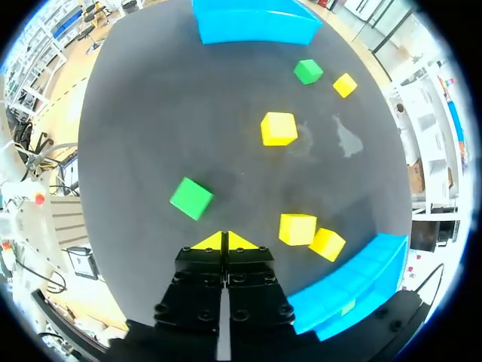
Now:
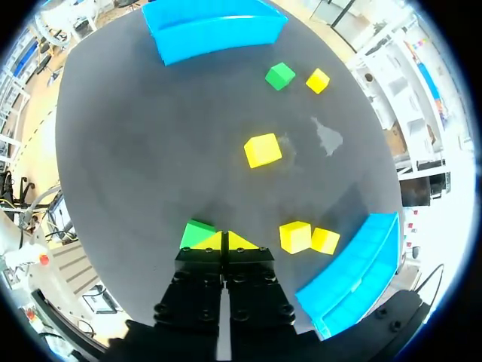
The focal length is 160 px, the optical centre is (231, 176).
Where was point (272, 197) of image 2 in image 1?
[280, 181]
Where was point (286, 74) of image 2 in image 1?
[314, 69]
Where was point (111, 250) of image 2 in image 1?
[104, 197]
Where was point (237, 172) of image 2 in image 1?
[250, 146]
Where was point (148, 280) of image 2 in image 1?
[130, 237]
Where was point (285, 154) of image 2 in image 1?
[301, 140]
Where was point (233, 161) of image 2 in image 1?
[247, 135]
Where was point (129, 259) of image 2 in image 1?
[118, 211]
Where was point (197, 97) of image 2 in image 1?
[226, 74]
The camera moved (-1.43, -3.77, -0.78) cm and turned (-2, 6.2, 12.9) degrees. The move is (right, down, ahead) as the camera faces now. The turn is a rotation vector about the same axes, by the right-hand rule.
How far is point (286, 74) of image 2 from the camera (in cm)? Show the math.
In image 1: (314, 69)
Lens distortion: too large to triangulate
Estimated depth ≈ 18.7 cm
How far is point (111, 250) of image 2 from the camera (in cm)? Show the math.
In image 1: (104, 197)
Lens distortion: too large to triangulate
Estimated depth ≈ 15.5 cm
